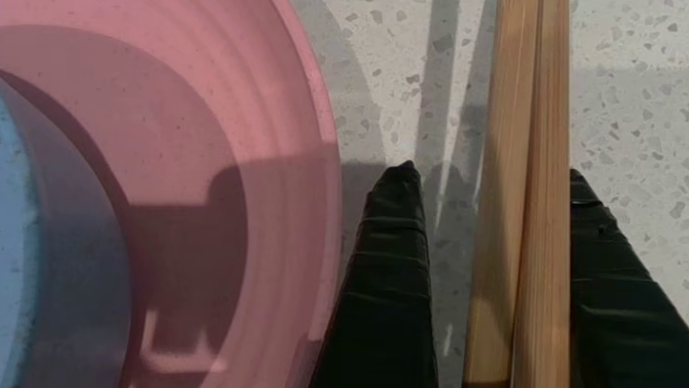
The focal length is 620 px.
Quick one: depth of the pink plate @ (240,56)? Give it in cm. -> 16.0 centimetres
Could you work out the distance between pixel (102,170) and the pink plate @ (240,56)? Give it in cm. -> 4.5 centimetres
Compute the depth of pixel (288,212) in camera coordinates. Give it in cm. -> 14.9 centimetres
